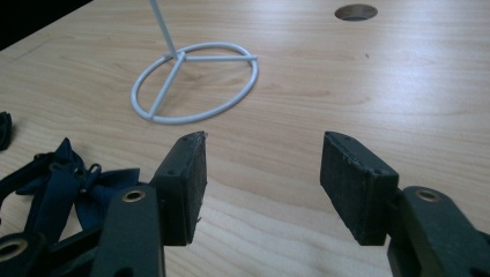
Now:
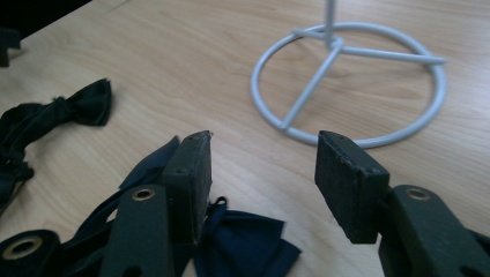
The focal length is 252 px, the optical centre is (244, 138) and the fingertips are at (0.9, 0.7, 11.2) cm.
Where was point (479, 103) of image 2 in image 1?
[277, 79]
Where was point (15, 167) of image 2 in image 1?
out of view
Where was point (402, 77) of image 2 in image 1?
[235, 72]
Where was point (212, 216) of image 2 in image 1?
[88, 178]
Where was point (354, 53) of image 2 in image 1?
[196, 60]
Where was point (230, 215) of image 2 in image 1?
[102, 174]
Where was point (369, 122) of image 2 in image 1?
[210, 103]
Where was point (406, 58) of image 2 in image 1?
[232, 58]
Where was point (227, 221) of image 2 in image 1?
[99, 179]
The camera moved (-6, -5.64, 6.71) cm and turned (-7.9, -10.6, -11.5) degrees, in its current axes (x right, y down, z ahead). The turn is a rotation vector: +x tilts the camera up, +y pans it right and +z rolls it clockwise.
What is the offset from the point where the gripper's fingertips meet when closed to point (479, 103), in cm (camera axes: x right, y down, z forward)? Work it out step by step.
Same point in image 1: (277, 79)
Lens distortion: small
Without the rotation = (277, 79) rotated by (7.9, 10.6, 11.5) degrees = (345, 51)
Disparity in x = 345 − 479 = -134 px
Pixels from centre = 345 − 244 = 101 px
Depth = (focal length × move right − pixels from centre × move ahead) ÷ disparity = (252 × (-6) − 101 × 6.71) ÷ (-134) = (-1512 − 677.71) ÷ (-134) = -2189.71 ÷ (-134) = 16.3 cm
Right of the camera = (x − centre x) × depth ÷ focal length = (479 − 244) × 16.3 ÷ 252 = 15.2 cm
Down from the camera = (y − centre y) × depth ÷ focal length = (103 − 138) × 16.3 ÷ 252 = -2.3 cm
From the fingertips = (right, down, depth) − fingertips = (15.2, -2.3, 16.3) − (0.9, 0.7, 11.2) = (14.3, -3.0, 5.1) cm
Between the fingers? no
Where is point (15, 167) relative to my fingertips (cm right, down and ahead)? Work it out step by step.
Same point in image 1: out of view, so can't triangulate
Depth by eye ≈ 18.2 cm
Right of the camera ≈ -16.7 cm
Down from the camera ≈ 2.2 cm
From the fingertips = (right, down, depth) − fingertips = (-16.7, 2.2, 18.2) − (0.9, 0.7, 11.2) = (-17.6, 1.5, 7.0) cm
Between the fingers? no
